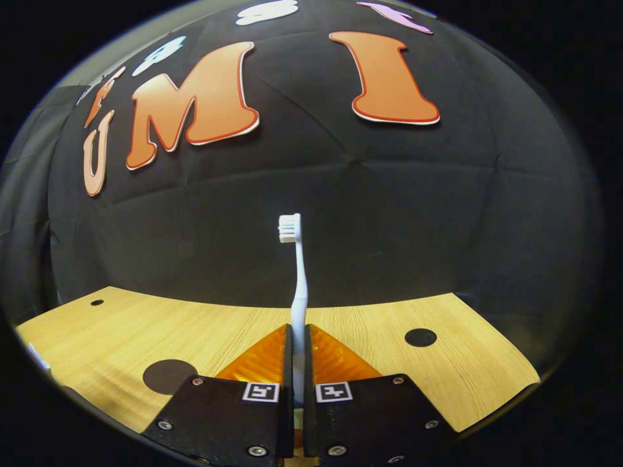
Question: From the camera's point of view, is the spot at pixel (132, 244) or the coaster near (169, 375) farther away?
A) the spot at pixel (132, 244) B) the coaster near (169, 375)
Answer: A) the spot at pixel (132, 244)

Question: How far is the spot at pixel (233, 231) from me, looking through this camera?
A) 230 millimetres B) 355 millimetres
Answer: B) 355 millimetres

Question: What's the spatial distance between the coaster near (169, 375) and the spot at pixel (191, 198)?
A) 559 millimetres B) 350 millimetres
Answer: B) 350 millimetres

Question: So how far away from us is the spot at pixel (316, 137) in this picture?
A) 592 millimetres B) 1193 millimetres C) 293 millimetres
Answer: C) 293 millimetres

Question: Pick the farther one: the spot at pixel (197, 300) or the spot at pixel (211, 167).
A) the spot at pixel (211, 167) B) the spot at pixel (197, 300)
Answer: B) the spot at pixel (197, 300)

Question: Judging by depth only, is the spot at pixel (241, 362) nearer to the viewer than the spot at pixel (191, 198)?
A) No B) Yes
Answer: B) Yes

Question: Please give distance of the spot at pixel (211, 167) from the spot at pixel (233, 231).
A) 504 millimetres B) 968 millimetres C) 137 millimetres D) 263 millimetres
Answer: C) 137 millimetres

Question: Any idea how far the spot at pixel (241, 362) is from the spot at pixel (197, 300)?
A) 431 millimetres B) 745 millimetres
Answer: A) 431 millimetres

